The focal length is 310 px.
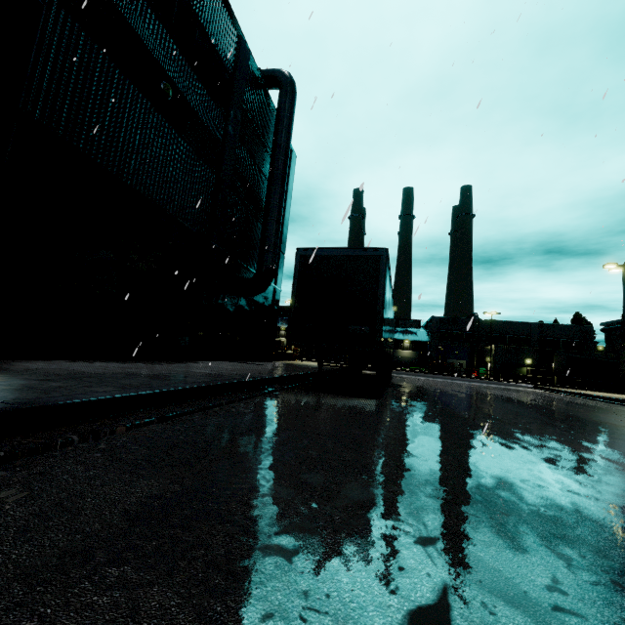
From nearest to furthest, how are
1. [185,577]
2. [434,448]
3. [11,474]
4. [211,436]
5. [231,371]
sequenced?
[185,577] → [11,474] → [211,436] → [434,448] → [231,371]

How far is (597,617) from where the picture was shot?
1295mm

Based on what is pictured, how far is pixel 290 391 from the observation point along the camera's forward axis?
26.3 ft

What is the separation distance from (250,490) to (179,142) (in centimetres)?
1227

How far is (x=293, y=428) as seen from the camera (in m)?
4.05

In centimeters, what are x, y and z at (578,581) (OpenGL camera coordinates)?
(129, -131, -152)

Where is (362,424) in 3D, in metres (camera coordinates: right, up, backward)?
(0.76, -1.70, -4.75)

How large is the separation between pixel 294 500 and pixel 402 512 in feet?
2.35

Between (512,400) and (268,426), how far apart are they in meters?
11.6

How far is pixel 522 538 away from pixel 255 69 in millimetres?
20254

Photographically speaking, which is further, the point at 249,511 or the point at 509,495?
the point at 509,495

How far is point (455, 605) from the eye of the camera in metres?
1.28

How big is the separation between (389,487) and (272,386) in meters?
5.90

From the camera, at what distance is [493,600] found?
1336 millimetres

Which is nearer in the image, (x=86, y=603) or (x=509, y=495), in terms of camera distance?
(x=86, y=603)

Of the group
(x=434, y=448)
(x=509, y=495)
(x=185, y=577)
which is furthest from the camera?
(x=434, y=448)

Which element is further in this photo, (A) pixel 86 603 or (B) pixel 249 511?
(B) pixel 249 511

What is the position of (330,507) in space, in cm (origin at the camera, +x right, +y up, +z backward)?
(12, -126, -202)

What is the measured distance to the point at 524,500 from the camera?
8.03 feet

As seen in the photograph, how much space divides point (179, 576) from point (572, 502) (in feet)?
9.62

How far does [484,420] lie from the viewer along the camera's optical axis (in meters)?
6.36

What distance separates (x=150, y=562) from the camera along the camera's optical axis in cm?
135

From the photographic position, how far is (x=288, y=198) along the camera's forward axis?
21.9m
